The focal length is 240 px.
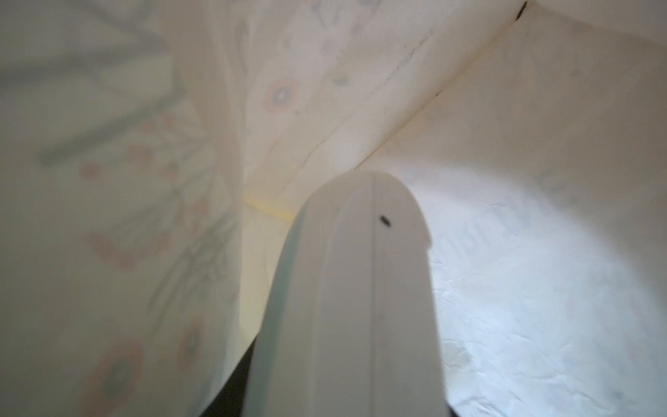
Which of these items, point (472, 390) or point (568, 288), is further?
point (472, 390)

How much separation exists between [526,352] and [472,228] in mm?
97

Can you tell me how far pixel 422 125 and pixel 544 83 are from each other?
10.0cm

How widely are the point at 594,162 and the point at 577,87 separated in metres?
0.056

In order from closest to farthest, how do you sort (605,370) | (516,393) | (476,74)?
(605,370)
(516,393)
(476,74)

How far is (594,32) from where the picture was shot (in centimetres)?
17.8

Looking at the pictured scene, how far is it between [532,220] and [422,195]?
9.2cm

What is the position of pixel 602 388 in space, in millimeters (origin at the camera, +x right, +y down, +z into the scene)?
(184, 115, 165)

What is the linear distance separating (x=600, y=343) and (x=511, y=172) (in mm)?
126

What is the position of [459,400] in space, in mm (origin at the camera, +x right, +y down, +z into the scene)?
(115, 163, 219)

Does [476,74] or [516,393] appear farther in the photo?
[476,74]

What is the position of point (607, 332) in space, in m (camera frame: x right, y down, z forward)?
(0.187, 0.079, 0.165)

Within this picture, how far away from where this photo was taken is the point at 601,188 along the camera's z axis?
171mm

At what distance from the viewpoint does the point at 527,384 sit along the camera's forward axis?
189mm

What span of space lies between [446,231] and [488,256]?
40mm

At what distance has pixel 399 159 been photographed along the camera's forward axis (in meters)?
0.274

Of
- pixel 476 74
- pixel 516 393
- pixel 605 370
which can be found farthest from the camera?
pixel 476 74

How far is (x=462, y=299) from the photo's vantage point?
222 mm

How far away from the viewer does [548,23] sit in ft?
0.641

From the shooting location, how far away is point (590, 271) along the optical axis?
0.172 m

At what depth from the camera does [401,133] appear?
0.274 metres

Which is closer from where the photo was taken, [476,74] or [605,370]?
[605,370]

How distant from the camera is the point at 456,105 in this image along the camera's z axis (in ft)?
0.777
